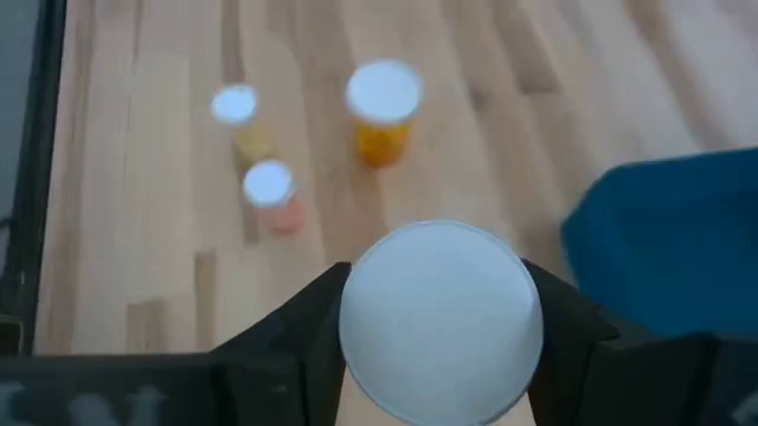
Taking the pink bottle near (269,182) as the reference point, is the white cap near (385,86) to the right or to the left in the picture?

Right.

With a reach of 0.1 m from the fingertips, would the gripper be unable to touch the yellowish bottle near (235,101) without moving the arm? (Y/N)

Y.

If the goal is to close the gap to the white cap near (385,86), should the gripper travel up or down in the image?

Up.

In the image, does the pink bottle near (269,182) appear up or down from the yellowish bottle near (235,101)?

Down.

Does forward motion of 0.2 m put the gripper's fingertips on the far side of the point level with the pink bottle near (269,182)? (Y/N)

Y.

